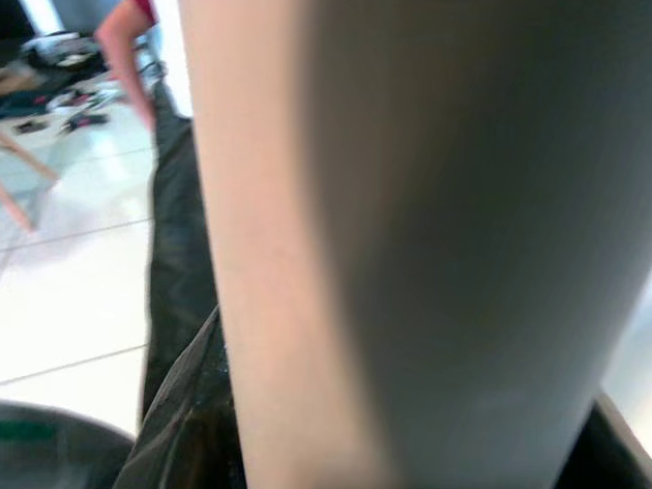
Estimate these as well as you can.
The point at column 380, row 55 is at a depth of 4.0 cm.
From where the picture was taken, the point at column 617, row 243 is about 4.9 cm away.
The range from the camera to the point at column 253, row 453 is 6.2 cm.
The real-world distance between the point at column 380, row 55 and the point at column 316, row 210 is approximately 1.7 cm.
